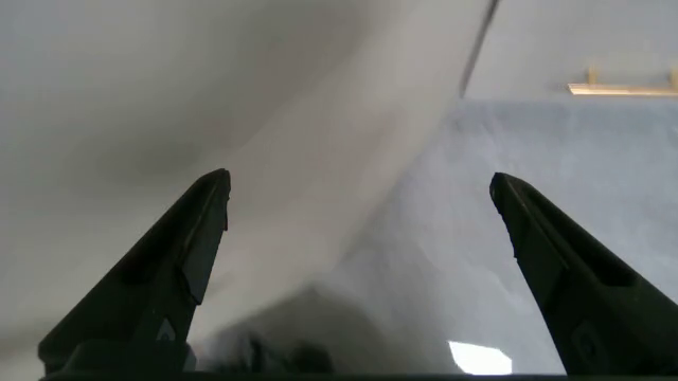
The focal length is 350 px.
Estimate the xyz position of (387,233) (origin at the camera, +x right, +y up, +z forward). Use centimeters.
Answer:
(10.7, -9.2, 72.7)

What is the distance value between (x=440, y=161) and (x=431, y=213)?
0.363 feet

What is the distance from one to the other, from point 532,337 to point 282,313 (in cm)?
49.4

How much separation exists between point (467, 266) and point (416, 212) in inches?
5.68

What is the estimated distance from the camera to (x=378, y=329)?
696 mm

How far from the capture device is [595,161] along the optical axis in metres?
0.651

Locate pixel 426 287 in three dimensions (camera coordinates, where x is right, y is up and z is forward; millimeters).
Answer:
(179, -195, 687)

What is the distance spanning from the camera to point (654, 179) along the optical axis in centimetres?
62.5

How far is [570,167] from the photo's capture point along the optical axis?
0.660 m

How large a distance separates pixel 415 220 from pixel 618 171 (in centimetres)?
38.4

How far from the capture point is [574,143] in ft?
2.177

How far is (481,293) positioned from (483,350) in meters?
0.105

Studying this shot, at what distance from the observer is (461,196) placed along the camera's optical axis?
70.2 cm

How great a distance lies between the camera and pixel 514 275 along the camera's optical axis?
2.151ft

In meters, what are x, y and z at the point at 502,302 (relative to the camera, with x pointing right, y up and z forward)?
(0.317, -0.214, 0.653)

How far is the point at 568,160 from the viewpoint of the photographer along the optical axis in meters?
0.662

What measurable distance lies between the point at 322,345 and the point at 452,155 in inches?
18.94

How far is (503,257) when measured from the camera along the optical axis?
66.4 centimetres
